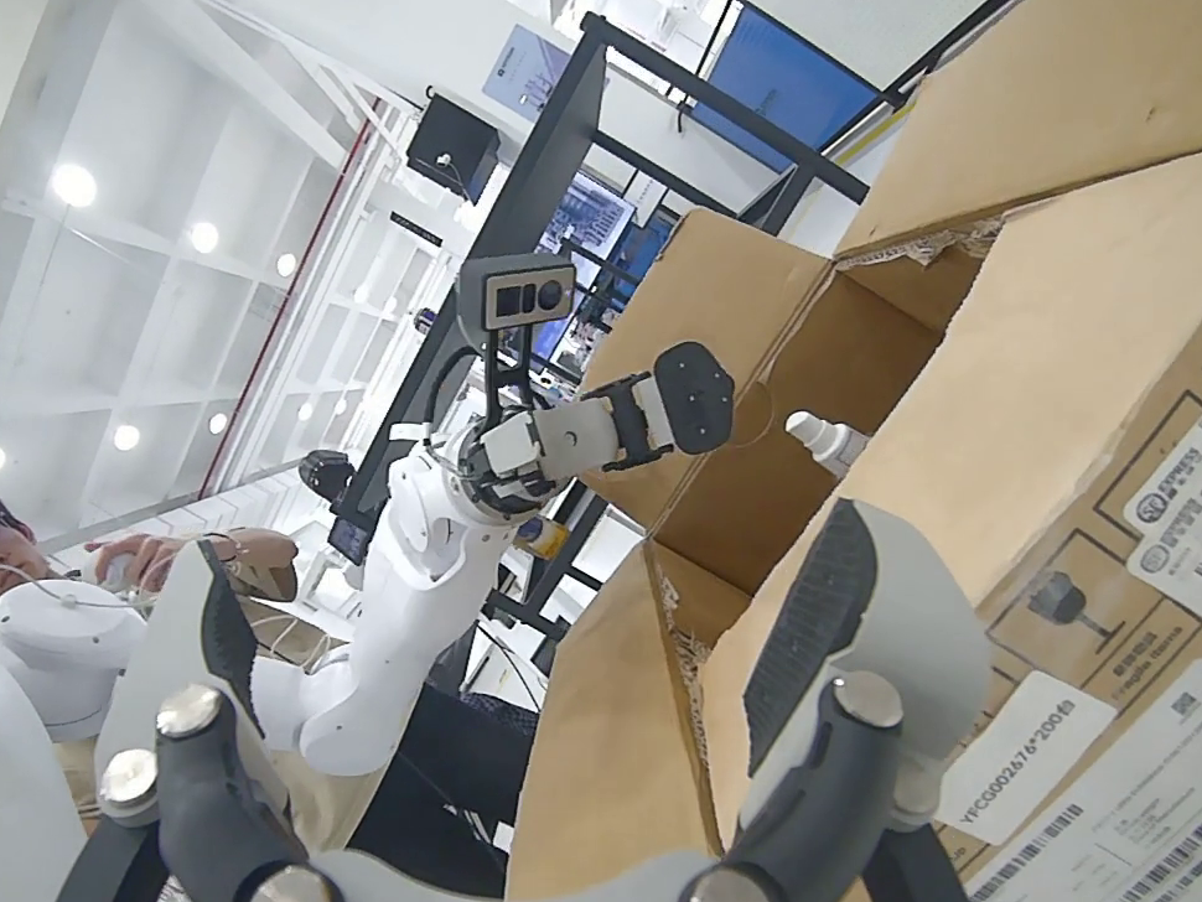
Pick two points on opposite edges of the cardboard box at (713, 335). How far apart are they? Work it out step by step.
Physical size ≈ 17.7 cm
Endpoints: (640, 286), (841, 420)
Size in the image = √((841 − 640)² + (420 − 286)²) = 242 px
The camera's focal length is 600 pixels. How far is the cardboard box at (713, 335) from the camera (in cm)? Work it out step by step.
Distance from the camera = focal length × physical size / size in the image = 600 × 17.7 / 242 = 43.9 cm
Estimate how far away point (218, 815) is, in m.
0.063
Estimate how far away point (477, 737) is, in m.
0.978
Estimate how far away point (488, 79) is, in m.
3.627
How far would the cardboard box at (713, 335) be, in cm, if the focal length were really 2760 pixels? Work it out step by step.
Distance from the camera = focal length × physical size / size in the image = 2760 × 17.7 / 242 = 201.9 cm
